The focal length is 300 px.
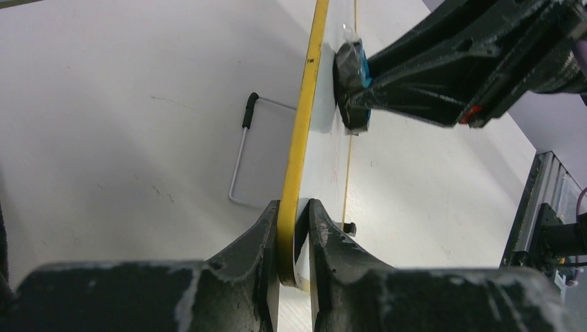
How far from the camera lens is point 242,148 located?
0.38 metres

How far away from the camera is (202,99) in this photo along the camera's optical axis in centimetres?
37.3

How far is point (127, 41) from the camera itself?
1.157 feet

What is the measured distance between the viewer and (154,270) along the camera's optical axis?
1.32 inches

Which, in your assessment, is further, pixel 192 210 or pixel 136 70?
pixel 136 70

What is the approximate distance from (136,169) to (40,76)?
0.13 metres

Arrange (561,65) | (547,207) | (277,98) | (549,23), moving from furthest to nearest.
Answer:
(547,207) > (277,98) > (561,65) > (549,23)

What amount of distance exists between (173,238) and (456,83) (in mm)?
287

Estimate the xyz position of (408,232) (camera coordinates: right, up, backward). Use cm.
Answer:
(16.8, -10.0, -45.7)

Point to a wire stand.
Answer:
(239, 166)

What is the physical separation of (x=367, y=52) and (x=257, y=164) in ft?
1.08

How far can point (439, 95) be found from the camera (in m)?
0.20

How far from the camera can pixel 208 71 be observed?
0.39m

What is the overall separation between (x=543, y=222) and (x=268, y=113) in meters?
0.64

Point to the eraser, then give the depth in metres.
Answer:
[351, 86], 0.201 metres

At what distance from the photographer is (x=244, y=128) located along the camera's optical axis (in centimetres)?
38.5

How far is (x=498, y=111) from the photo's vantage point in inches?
7.72

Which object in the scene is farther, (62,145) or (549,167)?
(549,167)

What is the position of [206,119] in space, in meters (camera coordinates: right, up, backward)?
(-0.112, 0.059, -0.366)
